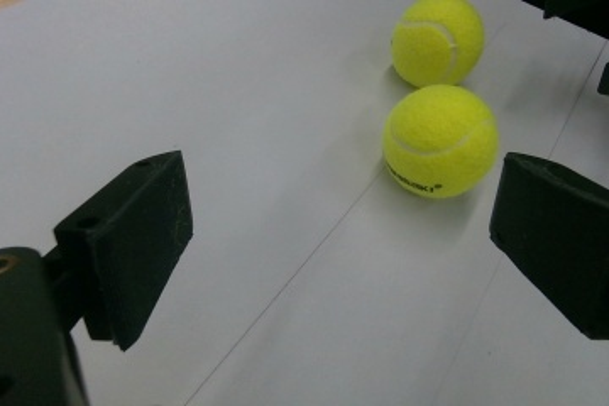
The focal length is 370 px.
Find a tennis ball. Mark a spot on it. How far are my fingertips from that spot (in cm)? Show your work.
Where the fingertips would meet: at (333, 187), depth: about 10.8 cm
Tennis ball: at (440, 142), depth: about 19.4 cm
Forward = object depth - fingertip depth = 19.4 - 10.8 = 8.6 cm
Right of the fingertips: about 6.0 cm
Down from the fingertips: about -2.7 cm
Straight-line distance = sqrt(forward^2 + right^2 + down^2) = sqrt(8.6^2 + 6.0^2 + (-2.7)^2) = 10.8 cm
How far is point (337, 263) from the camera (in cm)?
20.8
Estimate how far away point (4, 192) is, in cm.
19.8
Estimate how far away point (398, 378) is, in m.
0.181
